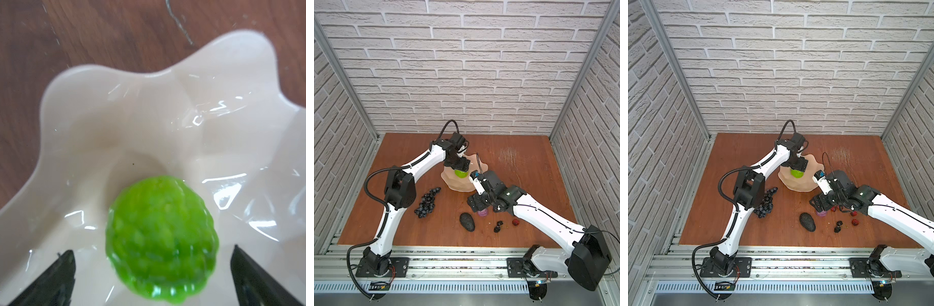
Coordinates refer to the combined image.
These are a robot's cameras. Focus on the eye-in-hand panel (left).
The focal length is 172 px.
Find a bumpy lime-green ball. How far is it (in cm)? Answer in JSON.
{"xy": [161, 238], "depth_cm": 9.4}
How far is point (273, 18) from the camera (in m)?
0.169
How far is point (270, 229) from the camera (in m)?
0.169
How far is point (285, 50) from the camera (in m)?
0.173
